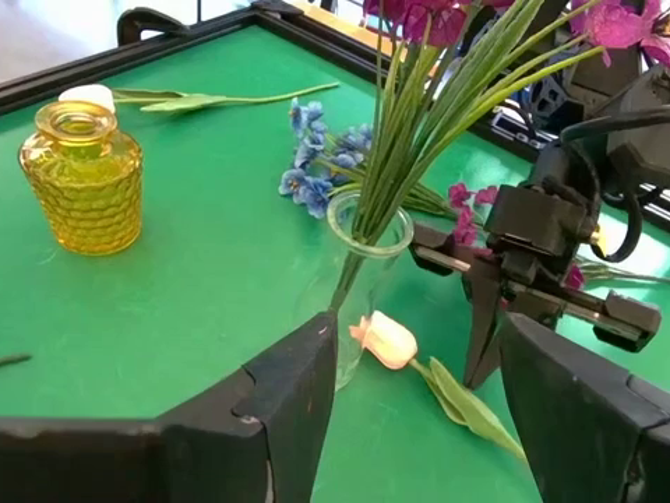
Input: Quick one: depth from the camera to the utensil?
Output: No utensil visible.
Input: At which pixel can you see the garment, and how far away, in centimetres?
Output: Garment not found.
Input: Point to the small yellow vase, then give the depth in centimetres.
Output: (83, 173), 30.8 cm
